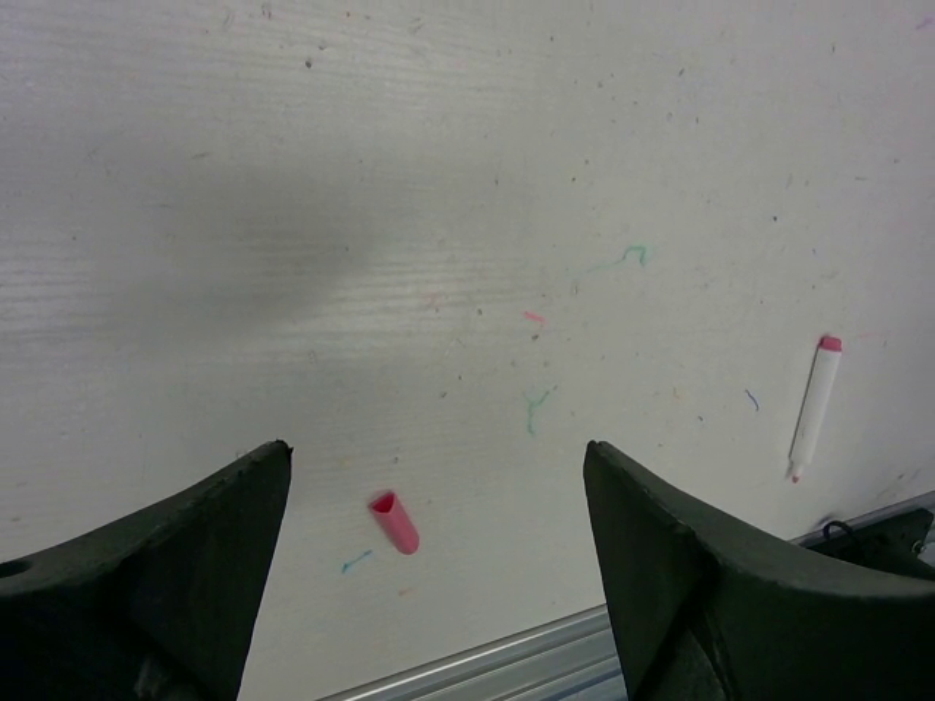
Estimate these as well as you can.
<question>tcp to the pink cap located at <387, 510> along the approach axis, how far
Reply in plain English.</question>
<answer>Projected onto the approach axis, the distance from the fingertips to the pink cap located at <387, 510> comes to 38 millimeters.</answer>
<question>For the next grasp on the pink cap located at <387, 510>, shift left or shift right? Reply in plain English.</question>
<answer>The side of the gripper that the pink cap located at <387, 510> is on is the left.</answer>
